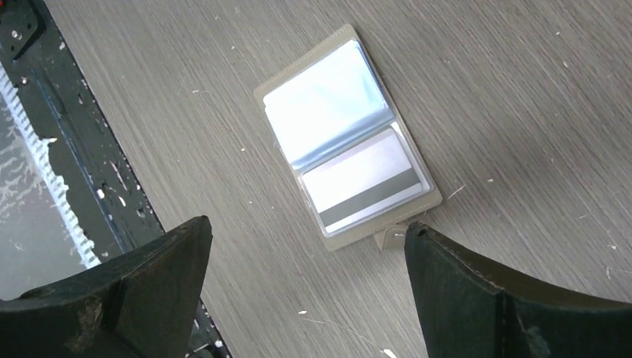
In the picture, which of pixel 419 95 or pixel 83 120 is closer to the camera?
pixel 419 95

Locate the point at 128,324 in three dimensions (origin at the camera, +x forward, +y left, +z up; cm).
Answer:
(8.4, 4.4, -3.4)

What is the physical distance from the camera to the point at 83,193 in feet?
1.379

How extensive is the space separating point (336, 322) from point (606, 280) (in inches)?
7.92

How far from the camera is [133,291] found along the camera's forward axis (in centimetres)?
8.6

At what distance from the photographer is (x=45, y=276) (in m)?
0.453

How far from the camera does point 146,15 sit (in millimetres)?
377

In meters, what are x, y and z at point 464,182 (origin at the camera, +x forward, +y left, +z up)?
(0.276, -0.111, -0.003)

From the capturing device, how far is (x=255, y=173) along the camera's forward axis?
341mm

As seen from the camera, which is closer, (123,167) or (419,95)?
(419,95)

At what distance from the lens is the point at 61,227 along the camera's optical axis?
437 millimetres

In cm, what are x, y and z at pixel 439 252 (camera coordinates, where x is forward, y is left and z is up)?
(10.9, -3.7, -2.2)

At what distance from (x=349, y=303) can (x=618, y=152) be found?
223mm

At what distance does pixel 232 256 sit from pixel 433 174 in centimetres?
20.1

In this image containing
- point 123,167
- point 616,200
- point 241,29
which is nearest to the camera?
point 616,200

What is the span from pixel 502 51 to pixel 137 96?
346 mm

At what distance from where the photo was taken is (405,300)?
0.297 metres

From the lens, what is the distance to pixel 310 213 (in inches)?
12.48

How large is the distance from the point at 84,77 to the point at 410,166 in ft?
1.243

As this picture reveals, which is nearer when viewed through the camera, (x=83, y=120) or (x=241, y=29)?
(x=241, y=29)

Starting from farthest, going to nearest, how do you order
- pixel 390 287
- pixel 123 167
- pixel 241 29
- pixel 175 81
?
pixel 123 167, pixel 175 81, pixel 241 29, pixel 390 287

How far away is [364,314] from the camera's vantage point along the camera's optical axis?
0.310 meters

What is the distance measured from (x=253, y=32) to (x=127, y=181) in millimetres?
212
